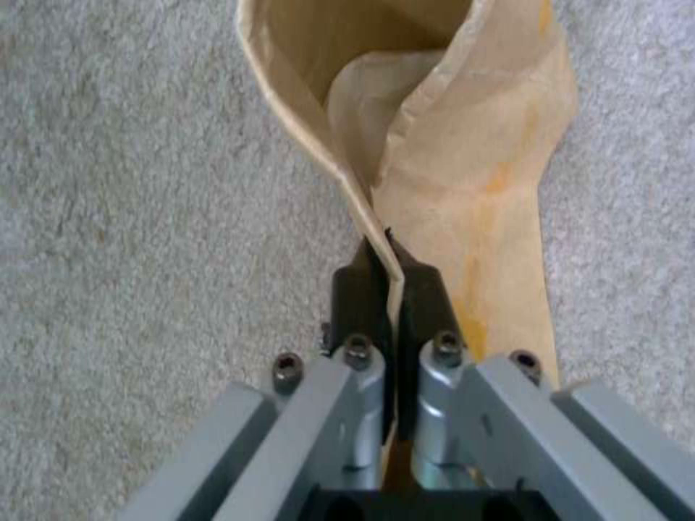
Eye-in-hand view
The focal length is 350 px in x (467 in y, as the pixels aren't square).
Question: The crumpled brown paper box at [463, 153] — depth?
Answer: 13.9cm

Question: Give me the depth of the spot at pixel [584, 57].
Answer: 13.8cm

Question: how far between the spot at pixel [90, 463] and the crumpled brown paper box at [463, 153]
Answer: 18.3cm

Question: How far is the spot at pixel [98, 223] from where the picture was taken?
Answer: 14.2cm

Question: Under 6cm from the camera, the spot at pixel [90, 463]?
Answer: no

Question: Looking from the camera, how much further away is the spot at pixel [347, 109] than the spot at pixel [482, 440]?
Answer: 6.6cm

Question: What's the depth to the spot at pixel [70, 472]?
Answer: 14.9cm

